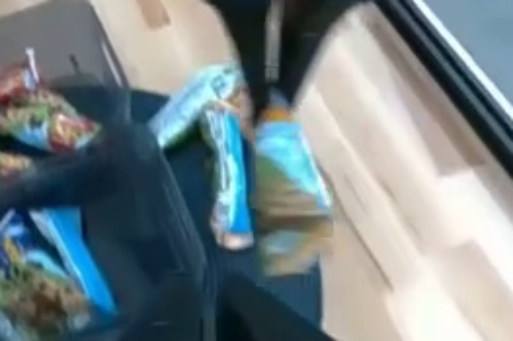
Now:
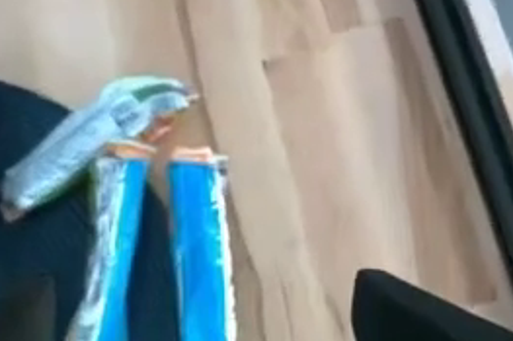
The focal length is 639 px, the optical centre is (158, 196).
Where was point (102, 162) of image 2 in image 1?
[209, 113]
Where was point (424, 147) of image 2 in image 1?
[411, 86]
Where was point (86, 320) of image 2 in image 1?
[224, 202]
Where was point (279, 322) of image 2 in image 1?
[349, 196]
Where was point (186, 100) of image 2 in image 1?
hidden
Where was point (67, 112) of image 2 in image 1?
[168, 97]
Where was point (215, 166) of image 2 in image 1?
hidden
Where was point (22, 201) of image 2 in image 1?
[158, 141]
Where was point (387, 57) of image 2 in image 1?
[373, 42]
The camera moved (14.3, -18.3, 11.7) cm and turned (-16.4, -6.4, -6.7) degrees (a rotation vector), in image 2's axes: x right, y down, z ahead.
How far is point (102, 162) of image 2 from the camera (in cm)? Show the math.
Match in image 1: (209, 113)
Lens distortion: small
Without the rotation = (209, 113) rotated by (16.4, 6.4, 6.7) degrees = (311, -77)
Shift in y = -77 - 162 = -239 px
Pixels from centre = -77 - 196 = -273 px
Depth = (focal length * move down - pixels from centre * move ahead) / shift = (639 * (-18.3) - (-273) * 11.7) / (-239) = (-11693.7 - (-3194.1)) / (-239) = -8499.6 / (-239) = 35.6 cm
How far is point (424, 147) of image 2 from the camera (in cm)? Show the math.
Match in image 1: (411, 86)
Lens distortion: small
Without the rotation = (411, 86) rotated by (16.4, 6.4, 6.7) degrees = (552, -89)
Shift in y = -89 - 147 = -236 px
Pixels from centre = -89 - 196 = -285 px
Depth = (focal length * move down - pixels from centre * move ahead) / shift = (639 * (-18.3) - (-285) * 11.7) / (-236) = (-11693.7 - (-3334.5)) / (-236) = -8359.2 / (-236) = 35.4 cm
